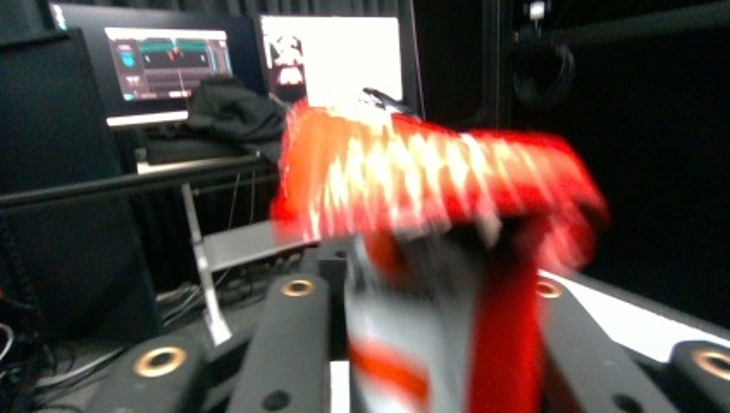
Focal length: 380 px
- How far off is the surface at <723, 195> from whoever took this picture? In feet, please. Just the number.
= 3.0
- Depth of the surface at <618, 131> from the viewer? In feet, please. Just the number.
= 3.6
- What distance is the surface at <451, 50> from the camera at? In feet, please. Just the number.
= 4.3
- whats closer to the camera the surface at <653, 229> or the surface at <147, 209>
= surface at <653, 229>
